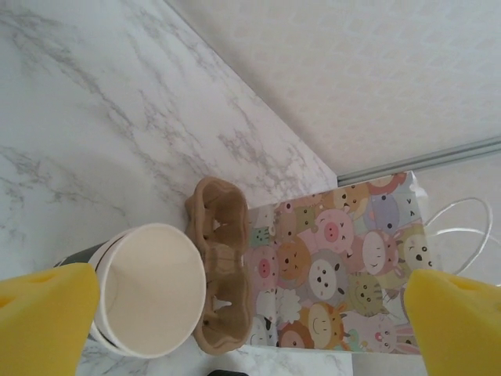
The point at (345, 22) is 21.5cm above the work surface.
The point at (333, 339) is 14.1cm above the work surface.
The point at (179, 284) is 11.4cm above the work surface.
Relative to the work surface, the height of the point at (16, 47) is 0.0cm.
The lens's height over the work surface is 30.7cm.
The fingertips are 24.9cm off the work surface.
